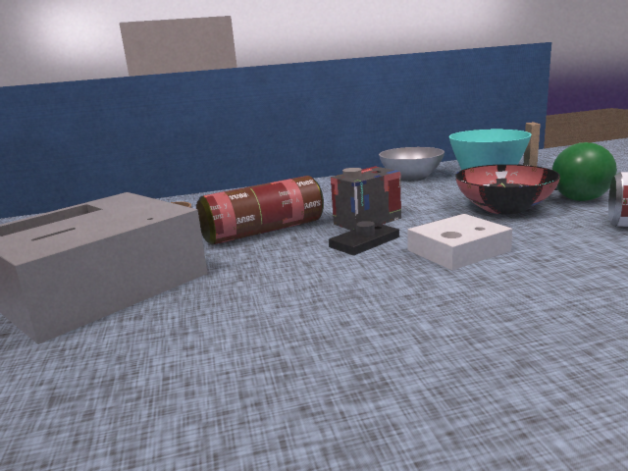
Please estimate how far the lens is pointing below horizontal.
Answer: 19 deg.
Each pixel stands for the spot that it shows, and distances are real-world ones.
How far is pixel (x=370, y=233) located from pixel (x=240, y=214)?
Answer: 13.5 cm.
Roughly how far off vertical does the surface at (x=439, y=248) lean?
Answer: 0 deg.
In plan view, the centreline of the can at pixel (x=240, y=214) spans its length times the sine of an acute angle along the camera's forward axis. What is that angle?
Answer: 28 deg.
